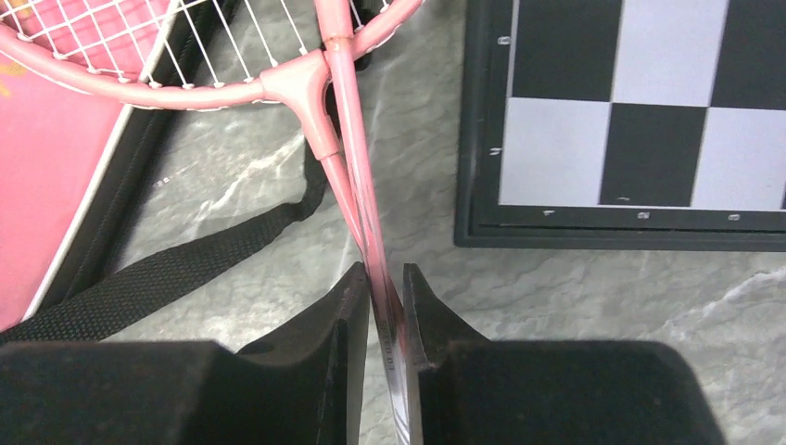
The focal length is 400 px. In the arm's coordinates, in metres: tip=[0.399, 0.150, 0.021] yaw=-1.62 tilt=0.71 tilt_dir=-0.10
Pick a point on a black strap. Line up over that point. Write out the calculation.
Black strap: at (178, 269)
Spot straight below the gripper: (384, 271)
Offset right in the image: about -0.079 m
Offset up in the image: about -0.001 m
Image right, in the arm's axes = (cos(yaw), sin(yaw)) = (cos(-1.62), sin(-1.62)) = (-0.049, -0.999)
Image up, in the arm's axes = (-sin(yaw), cos(yaw)) = (0.999, -0.049)
Move = offset right * image right + offset up * image up = -0.079 * (-0.049, -0.999) + (-0.001) * (0.999, -0.049) = (0.003, 0.079) m
Target = tip + move = (0.399, 0.150) + (0.003, 0.079) = (0.402, 0.229) m
Distance to move = sqrt(0.003^2 + 0.079^2) = 0.079 m
Lined up before the move (within 0.02 m)? 0.079 >= 0.02, so no
